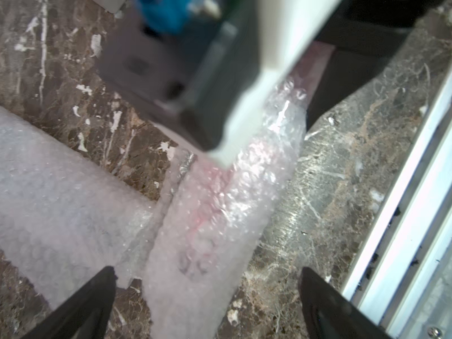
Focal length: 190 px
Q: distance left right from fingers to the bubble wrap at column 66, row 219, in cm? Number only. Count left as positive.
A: +11.8
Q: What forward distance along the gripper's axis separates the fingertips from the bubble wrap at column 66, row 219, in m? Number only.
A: 0.063
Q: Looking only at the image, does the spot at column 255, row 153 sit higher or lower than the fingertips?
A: higher
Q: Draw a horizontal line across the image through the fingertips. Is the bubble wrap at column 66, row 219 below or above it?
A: above
